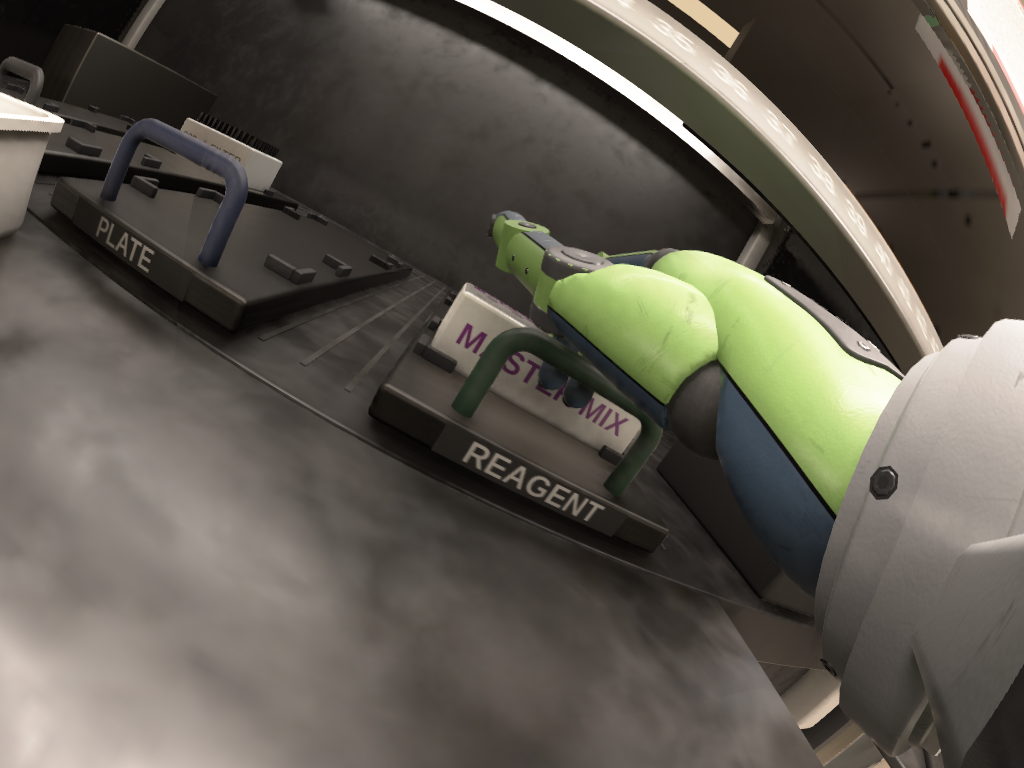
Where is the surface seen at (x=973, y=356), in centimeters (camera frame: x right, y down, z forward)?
(5.3, -0.3, 2.8)

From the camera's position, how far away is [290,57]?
0.67 metres

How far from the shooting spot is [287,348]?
0.17 m

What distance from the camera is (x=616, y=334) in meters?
0.09

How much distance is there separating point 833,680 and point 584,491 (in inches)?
17.06

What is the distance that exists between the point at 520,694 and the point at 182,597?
0.07 metres

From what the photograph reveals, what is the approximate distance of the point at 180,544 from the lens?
2.46 inches

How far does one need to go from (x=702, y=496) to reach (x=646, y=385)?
27.5 centimetres

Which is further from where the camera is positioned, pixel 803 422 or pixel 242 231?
pixel 242 231

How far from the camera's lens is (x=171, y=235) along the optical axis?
145mm

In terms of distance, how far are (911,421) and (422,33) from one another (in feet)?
3.39

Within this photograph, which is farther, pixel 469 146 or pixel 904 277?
pixel 469 146

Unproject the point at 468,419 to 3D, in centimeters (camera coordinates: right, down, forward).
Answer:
(-1.7, 1.4, 17.1)

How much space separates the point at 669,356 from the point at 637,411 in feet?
0.34

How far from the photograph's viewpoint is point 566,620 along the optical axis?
0.377 feet

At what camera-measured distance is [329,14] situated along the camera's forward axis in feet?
2.13

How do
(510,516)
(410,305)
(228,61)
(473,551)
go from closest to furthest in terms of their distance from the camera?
(473,551) → (510,516) → (410,305) → (228,61)

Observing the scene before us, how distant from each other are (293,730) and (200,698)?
0.62 inches

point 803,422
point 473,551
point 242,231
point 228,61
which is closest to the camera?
point 803,422

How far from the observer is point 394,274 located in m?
0.46

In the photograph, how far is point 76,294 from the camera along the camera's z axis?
0.09 m

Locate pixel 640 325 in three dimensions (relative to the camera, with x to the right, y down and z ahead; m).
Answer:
(0.027, -0.012, 0.086)

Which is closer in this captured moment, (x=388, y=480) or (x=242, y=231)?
(x=388, y=480)
